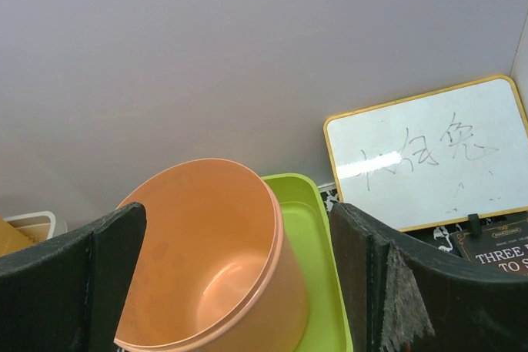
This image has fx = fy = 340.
| left/right shift for the lime-green tray at (325, 336) | 11.1 centimetres right |
| the lime-green tray at (325, 336) distance to camera | 48.0 centimetres |
